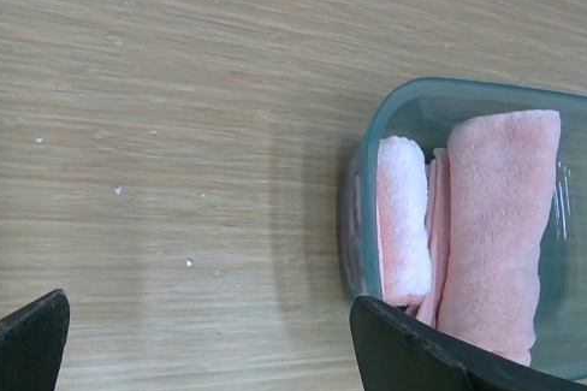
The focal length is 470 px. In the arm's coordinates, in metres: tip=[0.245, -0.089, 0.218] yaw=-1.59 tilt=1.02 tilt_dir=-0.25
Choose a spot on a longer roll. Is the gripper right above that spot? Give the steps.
Longer roll: at (498, 232)
Going straight down, the gripper lands at: (115, 299)
Offset right in the picture: about 0.284 m
Offset up in the picture: about 0.051 m
Picture right, in the arm's axes = (cos(yaw), sin(yaw)) = (cos(-1.59), sin(-1.59)) = (-0.019, -1.000)
Picture up, in the arm's axes = (-sin(yaw), cos(yaw)) = (1.000, -0.019)
Move = offset right * picture right + offset up * picture up = 0.284 * (-0.019, -1.000) + 0.051 * (1.000, -0.019) = (0.046, -0.285) m
Target = tip + move = (0.245, -0.089) + (0.046, -0.285) = (0.291, -0.374) m
Length of the move = sqrt(0.046^2 + (-0.285)^2) = 0.289 m
Lined up (within 0.02 m)? 0.289 >= 0.02, so no
